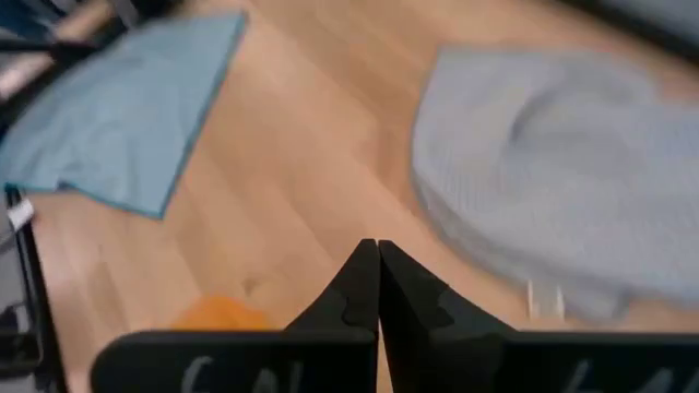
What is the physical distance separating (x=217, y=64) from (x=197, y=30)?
0.327ft

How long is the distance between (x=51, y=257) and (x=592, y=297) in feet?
2.10

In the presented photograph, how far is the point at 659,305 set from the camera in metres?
0.26

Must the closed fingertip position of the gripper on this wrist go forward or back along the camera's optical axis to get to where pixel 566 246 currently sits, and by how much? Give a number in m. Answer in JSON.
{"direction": "forward", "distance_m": 0.179}

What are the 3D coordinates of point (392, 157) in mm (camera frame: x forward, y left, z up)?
(377, -48, 43)

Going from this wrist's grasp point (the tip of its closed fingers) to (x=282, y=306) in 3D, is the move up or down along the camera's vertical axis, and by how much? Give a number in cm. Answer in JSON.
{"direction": "down", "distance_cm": 9.2}

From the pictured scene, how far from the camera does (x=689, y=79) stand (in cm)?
30.6

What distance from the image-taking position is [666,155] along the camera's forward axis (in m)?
0.28

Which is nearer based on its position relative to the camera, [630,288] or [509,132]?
[630,288]

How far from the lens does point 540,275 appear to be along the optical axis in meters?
0.29

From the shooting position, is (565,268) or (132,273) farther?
(132,273)

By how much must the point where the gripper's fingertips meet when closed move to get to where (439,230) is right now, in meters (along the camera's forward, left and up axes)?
(0.226, -0.076, -0.013)

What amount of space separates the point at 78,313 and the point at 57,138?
1.017 feet

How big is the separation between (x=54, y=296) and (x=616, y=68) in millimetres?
690

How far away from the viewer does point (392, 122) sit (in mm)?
392

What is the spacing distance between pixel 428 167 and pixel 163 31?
52.1 centimetres

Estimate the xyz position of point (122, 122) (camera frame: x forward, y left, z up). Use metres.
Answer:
(0.537, 0.346, 0.115)

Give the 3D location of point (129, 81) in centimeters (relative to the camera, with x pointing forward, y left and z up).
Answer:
(56.8, 35.5, 18.9)

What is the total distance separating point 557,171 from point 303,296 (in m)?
0.26

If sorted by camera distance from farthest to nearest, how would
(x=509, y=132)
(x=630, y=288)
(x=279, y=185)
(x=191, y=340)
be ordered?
(x=279, y=185) > (x=509, y=132) > (x=630, y=288) > (x=191, y=340)

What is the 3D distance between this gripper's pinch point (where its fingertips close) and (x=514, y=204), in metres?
0.24

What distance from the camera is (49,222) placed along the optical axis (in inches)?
20.30

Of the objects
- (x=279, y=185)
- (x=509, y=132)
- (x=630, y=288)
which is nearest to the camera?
(x=630, y=288)

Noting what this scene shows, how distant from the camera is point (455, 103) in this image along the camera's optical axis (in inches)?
14.46

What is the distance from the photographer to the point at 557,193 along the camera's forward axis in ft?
0.97

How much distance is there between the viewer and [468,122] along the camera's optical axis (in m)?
0.35

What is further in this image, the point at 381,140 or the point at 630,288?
the point at 381,140
